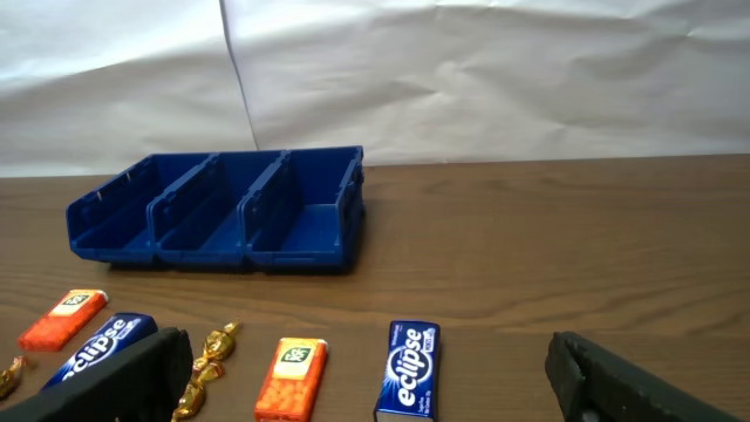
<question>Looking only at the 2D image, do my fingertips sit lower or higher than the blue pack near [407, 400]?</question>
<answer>Higher</answer>
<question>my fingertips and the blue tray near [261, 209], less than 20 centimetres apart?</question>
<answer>No</answer>
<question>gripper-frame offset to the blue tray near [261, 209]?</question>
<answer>Left 12.2 centimetres, down 11.2 centimetres, forward 28.2 centimetres</answer>
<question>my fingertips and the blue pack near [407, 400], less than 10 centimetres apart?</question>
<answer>No</answer>
